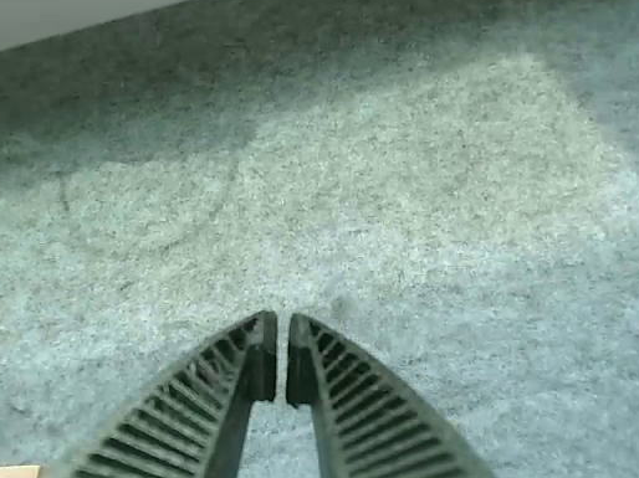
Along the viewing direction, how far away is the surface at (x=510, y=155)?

It's about 27.0 cm away.

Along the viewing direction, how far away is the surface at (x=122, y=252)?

It's about 27.6 cm away.

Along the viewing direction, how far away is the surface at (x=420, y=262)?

It's about 24.8 cm away.

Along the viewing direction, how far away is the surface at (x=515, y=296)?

It's about 23.3 cm away.

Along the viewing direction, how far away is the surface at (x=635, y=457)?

It's about 19.6 cm away.

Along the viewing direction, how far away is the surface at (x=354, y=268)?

It's about 25.0 cm away.

